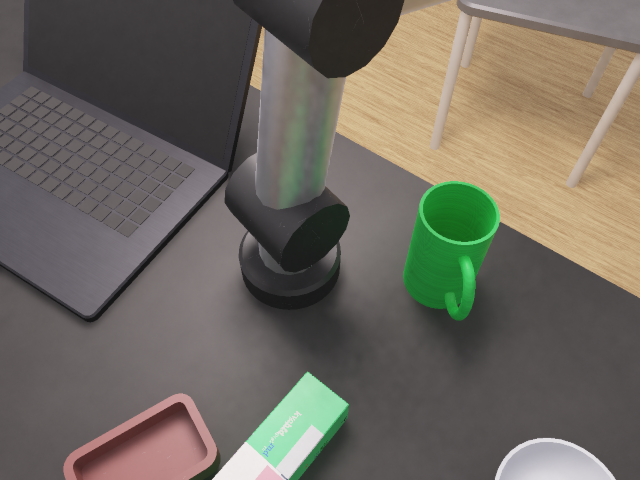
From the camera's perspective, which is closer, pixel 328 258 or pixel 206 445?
pixel 206 445

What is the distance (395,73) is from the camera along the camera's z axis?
180.9cm

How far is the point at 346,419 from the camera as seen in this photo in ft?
1.65

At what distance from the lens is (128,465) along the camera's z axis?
479mm

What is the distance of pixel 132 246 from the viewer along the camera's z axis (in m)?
0.59

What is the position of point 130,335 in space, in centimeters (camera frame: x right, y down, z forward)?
(-18.1, 9.1, 54.9)

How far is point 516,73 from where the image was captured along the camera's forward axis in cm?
181.1

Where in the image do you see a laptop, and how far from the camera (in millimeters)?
(116,137), 678 millimeters

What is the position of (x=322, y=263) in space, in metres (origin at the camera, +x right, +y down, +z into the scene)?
(0.002, 0.023, 0.554)

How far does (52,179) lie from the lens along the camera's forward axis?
0.64m

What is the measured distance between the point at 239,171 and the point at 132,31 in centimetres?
27.2

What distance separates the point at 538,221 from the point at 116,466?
4.157 feet

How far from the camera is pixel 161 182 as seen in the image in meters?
0.64

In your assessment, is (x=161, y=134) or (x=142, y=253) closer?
(x=142, y=253)

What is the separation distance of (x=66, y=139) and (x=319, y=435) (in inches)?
18.10

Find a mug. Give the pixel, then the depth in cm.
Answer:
(445, 256), 49.2 cm

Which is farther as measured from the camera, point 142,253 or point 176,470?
point 142,253

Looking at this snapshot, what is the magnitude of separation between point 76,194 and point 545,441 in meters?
0.52

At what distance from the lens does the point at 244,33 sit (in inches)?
22.91
